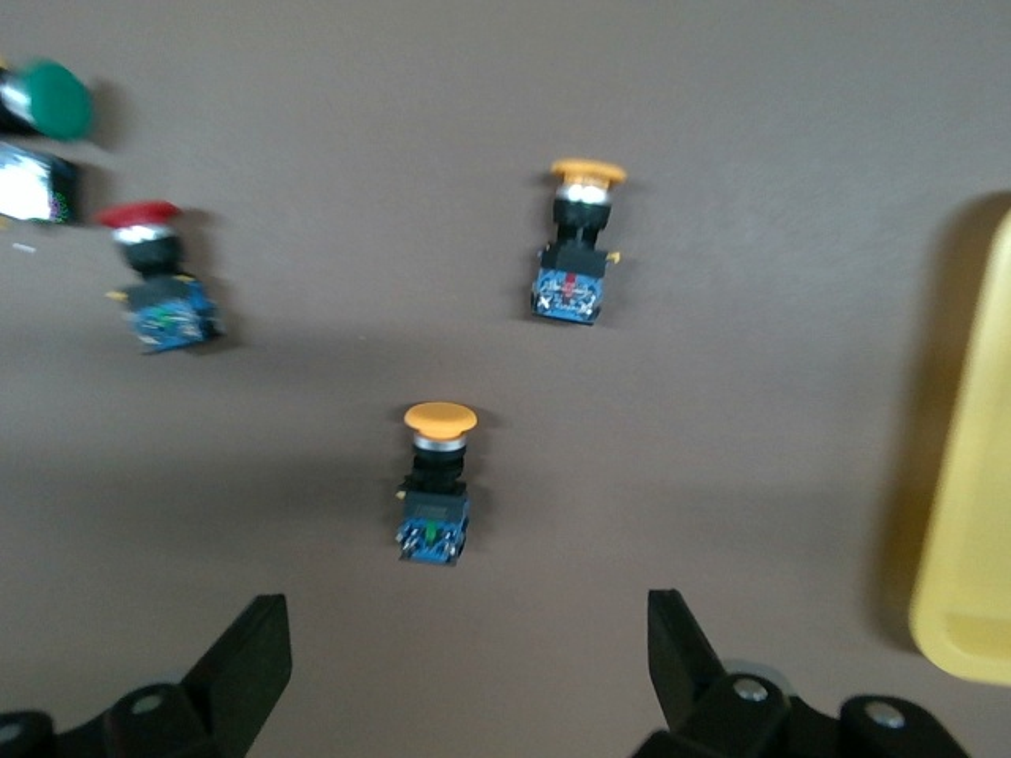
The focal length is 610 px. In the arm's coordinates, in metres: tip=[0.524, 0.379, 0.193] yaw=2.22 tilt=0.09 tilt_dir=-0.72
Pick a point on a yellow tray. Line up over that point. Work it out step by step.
Yellow tray: pixel (959, 615)
Spot straight below the gripper: (517, 440)
Offset right in the image ≈ 0.253 m
Offset up in the image ≈ -0.102 m
Image right, in the arm's axes = (cos(yaw), sin(yaw)) = (cos(2.22), sin(2.22)) = (-0.605, 0.797)
Image up, in the arm's axes = (-sin(yaw), cos(yaw)) = (-0.797, -0.605)
Move = offset right × image right + offset up × image up = 0.253 × (-0.605, 0.797) + (-0.102) × (-0.797, -0.605) = (-0.072, 0.263) m
Goal = tip + move = (0.524, 0.379) + (-0.072, 0.263) = (0.452, 0.642) m
Length of the move = √((-0.072)² + 0.263²) = 0.273 m
Lined up before the move (within 0.02 m)? 0.273 ≥ 0.02, so no
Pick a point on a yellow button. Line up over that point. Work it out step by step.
Yellow button: pixel (439, 422)
Spot straight below the gripper: (517, 440)
Offset right in the image ≈ -0.039 m
Offset up in the image ≈ 0.017 m
Image right, in the arm's axes = (cos(yaw), sin(yaw)) = (cos(2.22), sin(2.22)) = (-0.605, 0.797)
Image up, in the arm's axes = (-sin(yaw), cos(yaw)) = (-0.797, -0.605)
Move = offset right × image right + offset up × image up = -0.039 × (-0.605, 0.797) + 0.017 × (-0.797, -0.605) = (0.010, -0.041) m
Goal = tip + move = (0.524, 0.379) + (0.010, -0.041) = (0.534, 0.338) m
Length of the move = √(0.010² + (-0.041)²) = 0.042 m
Lined up before the move (within 0.02 m)? 0.042 ≥ 0.02, so no
